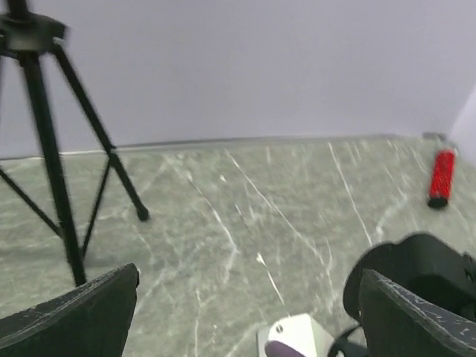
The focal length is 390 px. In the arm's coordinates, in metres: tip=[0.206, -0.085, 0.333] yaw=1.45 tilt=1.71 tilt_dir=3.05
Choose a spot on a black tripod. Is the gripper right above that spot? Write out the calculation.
Black tripod: pixel (22, 36)
Spot straight below the gripper: below the picture
Error right in the picture ≈ -0.186 m
Error up in the picture ≈ 0.225 m
Picture right, in the arm's axes = (cos(yaw), sin(yaw)) = (cos(1.45), sin(1.45)) = (0.121, 0.993)
Picture up, in the arm's axes = (-sin(yaw), cos(yaw)) = (-0.993, 0.121)
Move = error right * picture right + error up * picture up = -0.186 * (0.121, 0.993) + 0.225 * (-0.993, 0.121) = (-0.246, -0.157) m
New position = tip + move = (0.206, -0.085) + (-0.246, -0.157) = (-0.040, -0.242) m
Length of the move = sqrt((-0.246)^2 + (-0.157)^2) = 0.292 m
Lined up (within 0.02 m)? 0.292 >= 0.02, so no
